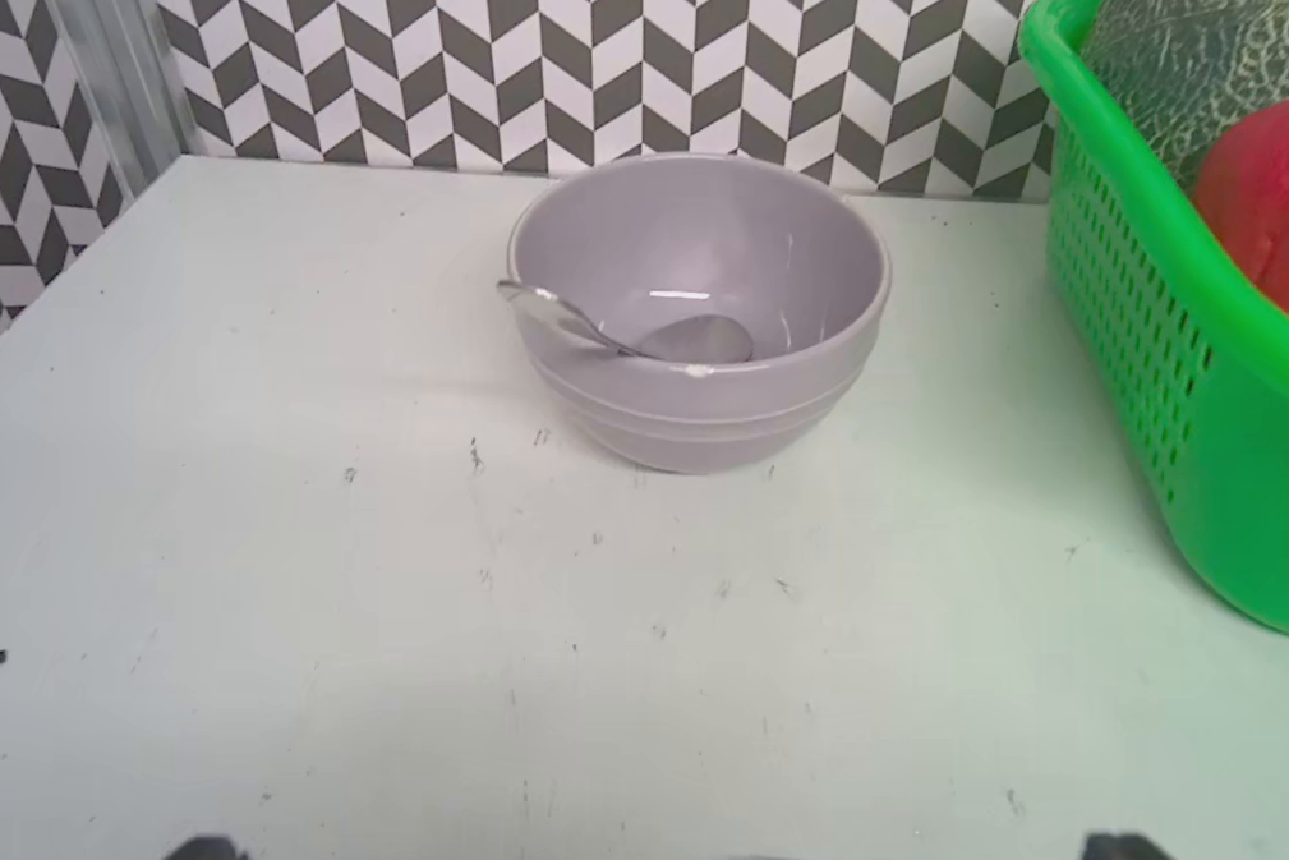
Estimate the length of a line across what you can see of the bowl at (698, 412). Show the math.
Real size ≈ 12.3 cm
Edge pixels: (507, 261), (866, 359)
Size in pixels = sqrt((866 - 507)^2 + (359 - 261)^2) = 372 px
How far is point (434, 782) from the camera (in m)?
0.209
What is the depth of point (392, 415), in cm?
30.8
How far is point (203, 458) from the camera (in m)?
0.294
